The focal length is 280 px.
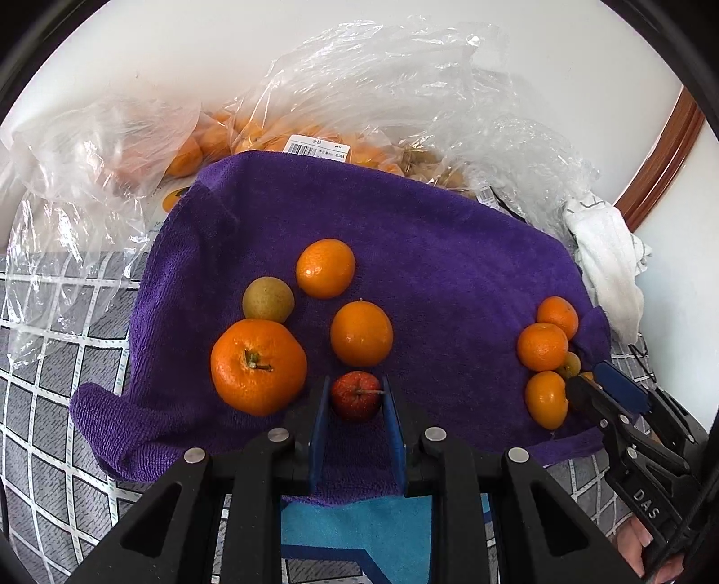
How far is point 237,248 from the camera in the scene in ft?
0.51

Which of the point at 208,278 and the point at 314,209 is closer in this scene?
the point at 208,278

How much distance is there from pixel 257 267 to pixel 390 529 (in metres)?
0.16

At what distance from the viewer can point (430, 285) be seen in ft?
0.61

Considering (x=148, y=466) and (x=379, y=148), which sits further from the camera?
(x=379, y=148)

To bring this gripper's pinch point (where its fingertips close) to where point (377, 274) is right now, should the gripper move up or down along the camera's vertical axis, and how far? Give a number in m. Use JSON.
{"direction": "up", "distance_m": 0.059}

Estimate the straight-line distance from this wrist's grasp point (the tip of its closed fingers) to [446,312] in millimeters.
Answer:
85

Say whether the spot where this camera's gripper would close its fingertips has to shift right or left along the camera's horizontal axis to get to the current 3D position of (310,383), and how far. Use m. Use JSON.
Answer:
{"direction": "left", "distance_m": 0.022}

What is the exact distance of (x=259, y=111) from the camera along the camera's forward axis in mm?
197

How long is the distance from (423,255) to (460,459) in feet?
0.54

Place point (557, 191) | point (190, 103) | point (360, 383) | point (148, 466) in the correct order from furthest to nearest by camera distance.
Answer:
point (557, 191) > point (190, 103) > point (360, 383) > point (148, 466)

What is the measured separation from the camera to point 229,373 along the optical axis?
0.09 metres

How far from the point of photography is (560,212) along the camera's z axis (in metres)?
0.30

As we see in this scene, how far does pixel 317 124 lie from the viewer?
8.52 inches

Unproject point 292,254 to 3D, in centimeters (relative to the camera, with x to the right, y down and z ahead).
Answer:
(-4.0, -3.6, 17.0)

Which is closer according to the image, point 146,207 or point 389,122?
point 146,207

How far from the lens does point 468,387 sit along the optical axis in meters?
0.15

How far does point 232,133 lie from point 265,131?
0.117 feet

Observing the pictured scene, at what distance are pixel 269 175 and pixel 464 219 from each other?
0.16m

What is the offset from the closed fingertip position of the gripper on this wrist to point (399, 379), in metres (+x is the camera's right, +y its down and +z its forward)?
(0.024, 0.002, 0.014)

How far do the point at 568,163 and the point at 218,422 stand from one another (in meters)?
0.41

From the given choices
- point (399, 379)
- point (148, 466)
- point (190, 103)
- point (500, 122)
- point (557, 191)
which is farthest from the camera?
point (557, 191)

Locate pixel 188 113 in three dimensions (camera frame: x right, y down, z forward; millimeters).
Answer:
(-149, -177, 165)

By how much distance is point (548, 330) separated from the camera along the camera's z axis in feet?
0.52

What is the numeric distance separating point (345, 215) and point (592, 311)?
9.31 inches

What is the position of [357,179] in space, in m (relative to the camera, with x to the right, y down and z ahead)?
(0.002, -0.100, 0.192)

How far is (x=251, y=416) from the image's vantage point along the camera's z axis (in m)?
0.11
